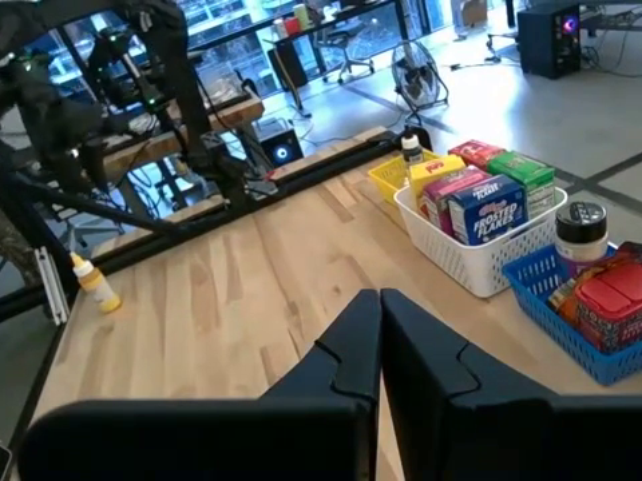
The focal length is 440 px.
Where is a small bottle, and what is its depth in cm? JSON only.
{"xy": [90, 278], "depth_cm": 71.6}
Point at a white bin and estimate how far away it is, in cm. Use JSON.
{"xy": [471, 262], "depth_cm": 48.5}
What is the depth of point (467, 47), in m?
4.492
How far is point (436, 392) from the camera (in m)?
0.062
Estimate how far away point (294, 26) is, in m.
4.052
